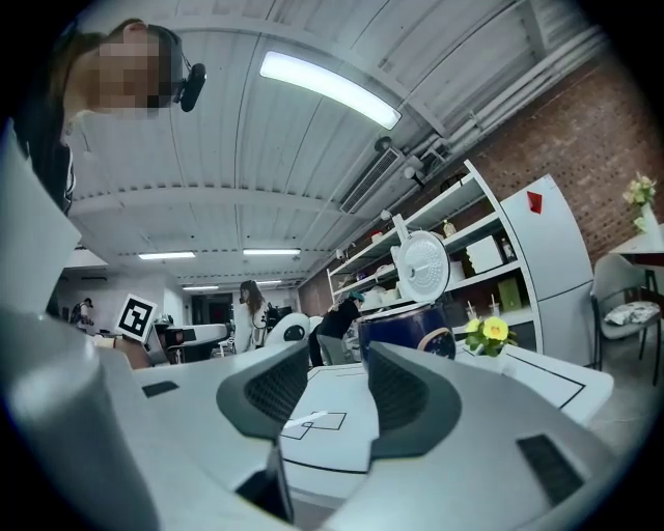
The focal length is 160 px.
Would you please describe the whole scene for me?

This is a wide fisheye view of an indoor workspace with a white panelled ceiling, bright strip lights and a brick wall on the right. In front of the gripper is a white table with black outlines, a dark blue appliance with its lid raised and some yellow flowers, with white shelves and a light-coloured fridge behind. Several people are in the room, including one close by at the upper left whose face is blurred out.

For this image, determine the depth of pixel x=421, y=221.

171 centimeters

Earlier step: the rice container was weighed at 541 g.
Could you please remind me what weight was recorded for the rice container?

541 g

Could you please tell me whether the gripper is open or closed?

It is open.

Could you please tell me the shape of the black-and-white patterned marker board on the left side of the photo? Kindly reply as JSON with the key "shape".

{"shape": "square"}

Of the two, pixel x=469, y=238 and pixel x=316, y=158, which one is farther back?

pixel x=316, y=158

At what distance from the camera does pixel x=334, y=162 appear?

185 centimeters

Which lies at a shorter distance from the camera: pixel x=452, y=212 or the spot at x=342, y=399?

the spot at x=342, y=399

